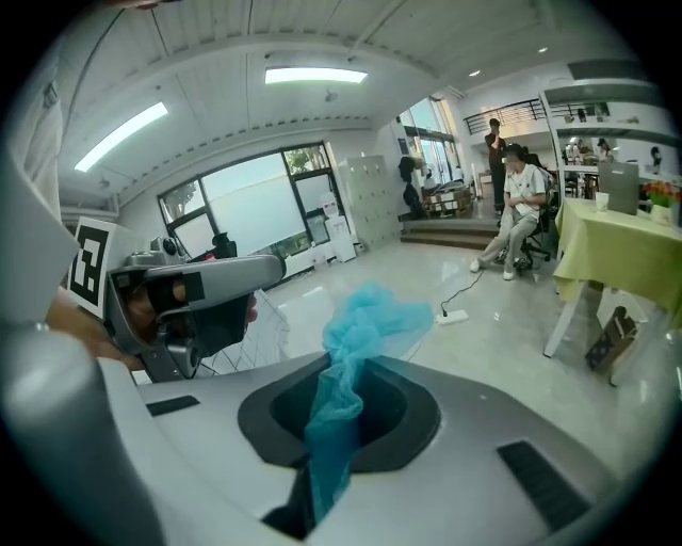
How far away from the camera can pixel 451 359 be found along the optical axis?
0.768 meters

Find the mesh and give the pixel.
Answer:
(367, 315)

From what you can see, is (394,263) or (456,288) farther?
(394,263)

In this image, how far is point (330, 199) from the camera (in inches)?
105.55

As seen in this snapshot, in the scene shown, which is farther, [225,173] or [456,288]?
[225,173]

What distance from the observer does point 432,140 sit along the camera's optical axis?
4162 mm

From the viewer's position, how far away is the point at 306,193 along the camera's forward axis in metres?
3.085

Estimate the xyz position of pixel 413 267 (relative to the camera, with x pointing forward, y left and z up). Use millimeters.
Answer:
(2003, -935, 78)

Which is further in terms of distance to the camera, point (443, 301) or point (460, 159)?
point (460, 159)

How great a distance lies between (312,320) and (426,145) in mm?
6128

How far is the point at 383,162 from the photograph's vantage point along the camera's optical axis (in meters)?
2.844

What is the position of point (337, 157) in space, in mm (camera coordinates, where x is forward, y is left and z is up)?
(2897, 103, 2375)

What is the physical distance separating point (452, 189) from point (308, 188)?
10.732ft

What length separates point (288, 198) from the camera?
295.6 centimetres

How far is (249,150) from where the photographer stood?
2322 millimetres

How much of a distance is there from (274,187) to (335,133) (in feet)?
5.587

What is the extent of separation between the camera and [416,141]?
12.637 feet

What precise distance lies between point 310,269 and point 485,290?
2.773 m
